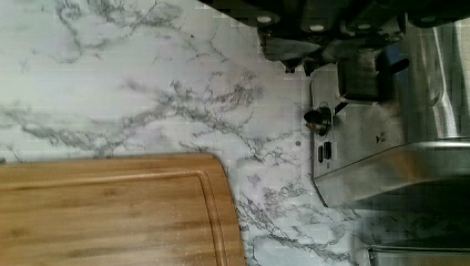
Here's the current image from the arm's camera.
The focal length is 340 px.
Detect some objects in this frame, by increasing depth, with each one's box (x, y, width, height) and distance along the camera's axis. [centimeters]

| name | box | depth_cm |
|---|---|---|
| stainless steel toaster | [304, 20, 166, 192] | 22.5 |
| wooden cutting board | [0, 154, 245, 112] | 31.8 |

